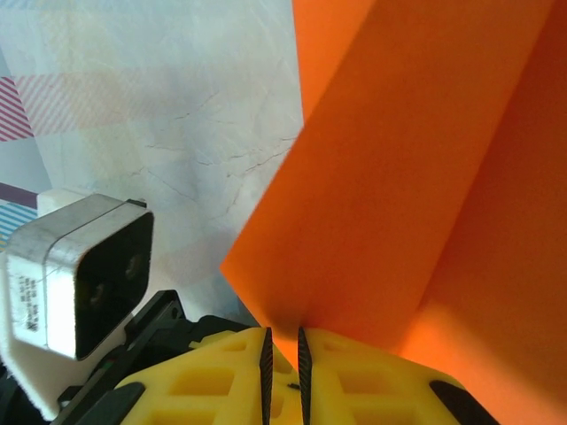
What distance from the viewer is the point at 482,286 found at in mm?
79

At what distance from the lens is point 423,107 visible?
72 mm

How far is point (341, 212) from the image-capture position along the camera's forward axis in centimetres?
8.5

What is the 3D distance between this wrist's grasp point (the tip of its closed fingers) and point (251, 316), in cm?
8.9

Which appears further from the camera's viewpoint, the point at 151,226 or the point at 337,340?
the point at 151,226

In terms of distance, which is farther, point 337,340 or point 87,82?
point 87,82

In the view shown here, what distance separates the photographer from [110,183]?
0.924 ft

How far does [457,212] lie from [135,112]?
18.5cm

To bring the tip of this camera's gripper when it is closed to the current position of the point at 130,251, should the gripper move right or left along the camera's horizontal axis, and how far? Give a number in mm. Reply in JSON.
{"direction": "left", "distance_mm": 55}

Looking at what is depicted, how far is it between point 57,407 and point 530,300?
0.159 metres

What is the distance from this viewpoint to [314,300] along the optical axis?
91 mm

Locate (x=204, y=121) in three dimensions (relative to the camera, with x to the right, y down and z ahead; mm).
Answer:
(-33, -40, 152)

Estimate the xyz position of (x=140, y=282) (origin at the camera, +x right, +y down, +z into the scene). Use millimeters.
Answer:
(-56, 28, 141)

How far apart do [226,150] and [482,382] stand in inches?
4.62

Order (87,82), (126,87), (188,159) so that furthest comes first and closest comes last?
1. (87,82)
2. (126,87)
3. (188,159)

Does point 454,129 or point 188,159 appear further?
point 188,159

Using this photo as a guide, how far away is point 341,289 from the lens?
0.293 ft

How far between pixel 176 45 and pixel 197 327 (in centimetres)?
12.4

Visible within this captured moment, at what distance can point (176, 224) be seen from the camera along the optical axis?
21.0 cm

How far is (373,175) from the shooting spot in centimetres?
8.0

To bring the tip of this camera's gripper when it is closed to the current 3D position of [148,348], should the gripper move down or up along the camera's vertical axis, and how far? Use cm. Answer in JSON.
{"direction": "down", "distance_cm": 2.2}

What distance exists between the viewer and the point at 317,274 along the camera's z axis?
90mm

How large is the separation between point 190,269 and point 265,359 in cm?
14.8

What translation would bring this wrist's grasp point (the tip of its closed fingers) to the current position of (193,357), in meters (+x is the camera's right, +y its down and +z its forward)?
(-0.019, -0.005, -0.021)

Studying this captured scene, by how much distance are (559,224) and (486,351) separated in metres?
0.036

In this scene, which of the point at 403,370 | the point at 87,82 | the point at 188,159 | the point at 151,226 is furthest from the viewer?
the point at 87,82

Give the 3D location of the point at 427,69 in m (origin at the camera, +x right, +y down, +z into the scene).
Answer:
(0.030, -0.029, 0.070)
